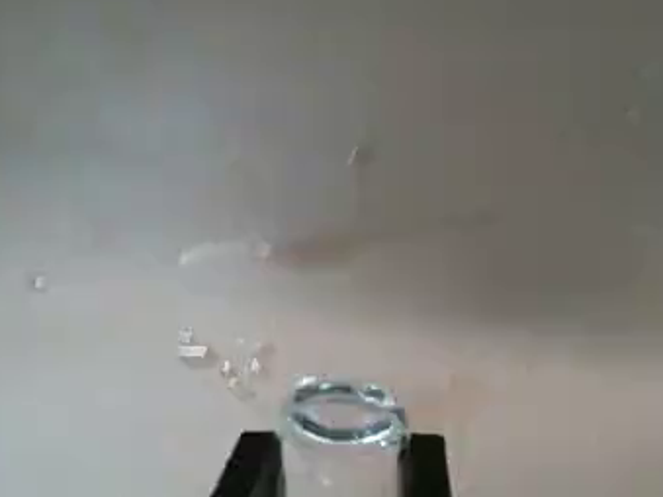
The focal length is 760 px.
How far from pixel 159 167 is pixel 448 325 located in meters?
0.118

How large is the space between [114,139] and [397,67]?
9.0 centimetres

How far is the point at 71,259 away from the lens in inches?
10.76

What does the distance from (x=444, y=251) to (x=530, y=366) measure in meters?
0.071

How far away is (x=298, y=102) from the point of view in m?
0.219

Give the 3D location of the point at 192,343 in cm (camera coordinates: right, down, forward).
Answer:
(-5.3, 3.7, 30.0)

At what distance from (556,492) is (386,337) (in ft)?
0.444

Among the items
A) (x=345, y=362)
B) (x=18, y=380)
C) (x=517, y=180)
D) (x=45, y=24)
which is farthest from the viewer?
(x=18, y=380)

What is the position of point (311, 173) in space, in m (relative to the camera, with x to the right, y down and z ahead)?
(-0.006, -0.023, 0.237)

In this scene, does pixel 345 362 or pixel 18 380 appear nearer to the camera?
pixel 345 362

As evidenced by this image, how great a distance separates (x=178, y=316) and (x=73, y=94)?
3.80 inches

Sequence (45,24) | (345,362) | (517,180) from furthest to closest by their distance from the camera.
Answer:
(345,362), (517,180), (45,24)

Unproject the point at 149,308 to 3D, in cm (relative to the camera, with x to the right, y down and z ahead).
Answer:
(-6.7, 2.2, 28.8)

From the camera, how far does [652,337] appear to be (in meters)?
0.275

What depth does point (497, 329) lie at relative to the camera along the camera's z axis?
0.278 m

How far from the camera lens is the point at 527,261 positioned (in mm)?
254

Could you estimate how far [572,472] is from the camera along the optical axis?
34.2cm

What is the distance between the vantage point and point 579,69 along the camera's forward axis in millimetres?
203

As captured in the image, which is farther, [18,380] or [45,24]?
[18,380]

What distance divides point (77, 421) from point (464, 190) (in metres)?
0.211

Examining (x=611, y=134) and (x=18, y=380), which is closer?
(x=611, y=134)

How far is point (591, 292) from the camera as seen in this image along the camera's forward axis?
0.261m

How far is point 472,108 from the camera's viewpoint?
8.47 inches
